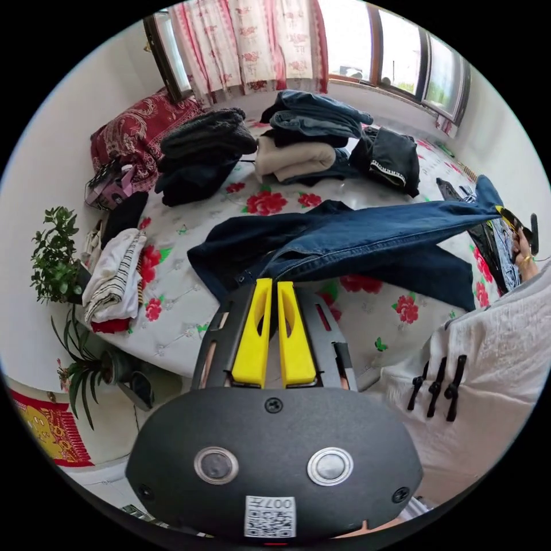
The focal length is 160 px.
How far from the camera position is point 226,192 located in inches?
23.55

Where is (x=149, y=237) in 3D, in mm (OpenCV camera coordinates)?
(-557, -181, 556)

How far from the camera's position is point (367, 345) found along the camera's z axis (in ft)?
1.119

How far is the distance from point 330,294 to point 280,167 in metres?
0.453

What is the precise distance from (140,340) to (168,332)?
0.138m

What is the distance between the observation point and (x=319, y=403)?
4.7 centimetres

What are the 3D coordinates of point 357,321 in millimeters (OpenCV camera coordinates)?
(201, 105, 368)

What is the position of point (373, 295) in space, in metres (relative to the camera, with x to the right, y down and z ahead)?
(0.255, 0.041, 0.386)

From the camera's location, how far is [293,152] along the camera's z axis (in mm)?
443

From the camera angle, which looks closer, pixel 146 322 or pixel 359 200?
pixel 146 322

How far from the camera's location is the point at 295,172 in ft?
1.709

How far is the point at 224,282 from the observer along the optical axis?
1.435ft

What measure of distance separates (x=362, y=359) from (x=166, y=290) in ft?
1.978

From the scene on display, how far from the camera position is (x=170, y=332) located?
0.396 meters

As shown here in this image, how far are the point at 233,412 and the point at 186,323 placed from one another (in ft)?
1.450

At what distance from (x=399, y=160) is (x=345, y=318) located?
64.6cm

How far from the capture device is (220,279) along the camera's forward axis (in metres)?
0.442

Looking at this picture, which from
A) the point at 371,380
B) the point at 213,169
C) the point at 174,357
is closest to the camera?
the point at 371,380

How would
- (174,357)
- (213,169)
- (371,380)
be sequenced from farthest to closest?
1. (213,169)
2. (174,357)
3. (371,380)

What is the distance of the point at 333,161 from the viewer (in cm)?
47.6

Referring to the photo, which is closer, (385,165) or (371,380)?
(371,380)

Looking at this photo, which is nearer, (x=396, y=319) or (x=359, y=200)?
(x=396, y=319)

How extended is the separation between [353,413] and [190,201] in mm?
792
